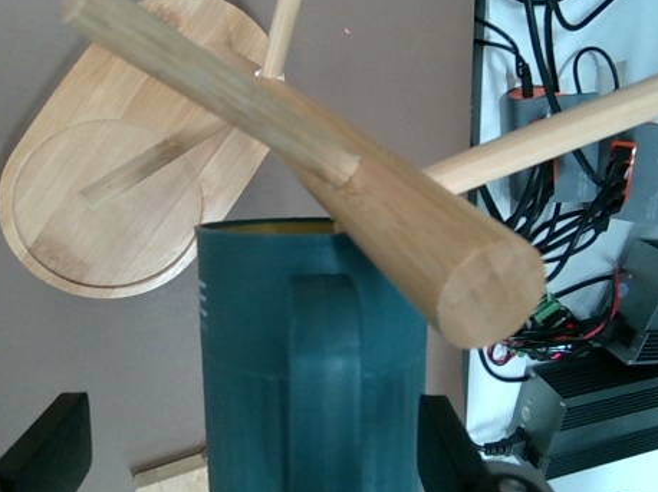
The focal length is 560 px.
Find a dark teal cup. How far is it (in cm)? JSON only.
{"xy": [315, 343], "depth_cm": 13.9}
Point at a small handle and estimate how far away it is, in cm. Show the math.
Position in the image: (323, 408)
Opposite edges: (288, 414), (359, 414)
Span in pixels = 359 - 288 = 71 px
Physical span ~ 1.8 cm
Depth = focal length * physical span / span in pixels = 560 * 1.8 / 71 = 14.2 cm
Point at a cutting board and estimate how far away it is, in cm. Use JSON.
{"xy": [107, 111], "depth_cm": 34.1}
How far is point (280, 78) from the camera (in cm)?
24.0
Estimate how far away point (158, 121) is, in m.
0.353
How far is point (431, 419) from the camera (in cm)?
13.7
